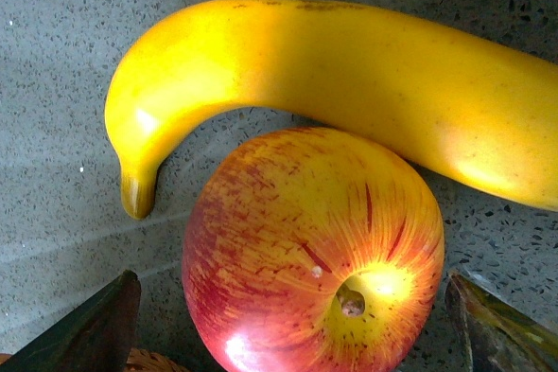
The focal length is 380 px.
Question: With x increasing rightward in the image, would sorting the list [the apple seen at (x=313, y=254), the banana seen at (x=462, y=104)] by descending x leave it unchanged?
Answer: No

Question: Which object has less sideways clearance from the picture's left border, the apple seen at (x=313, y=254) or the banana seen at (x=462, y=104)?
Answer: The apple

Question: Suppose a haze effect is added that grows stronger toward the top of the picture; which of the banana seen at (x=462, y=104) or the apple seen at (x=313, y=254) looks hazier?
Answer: The banana

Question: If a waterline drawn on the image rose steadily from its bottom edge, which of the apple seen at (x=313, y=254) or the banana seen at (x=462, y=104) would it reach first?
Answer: The apple

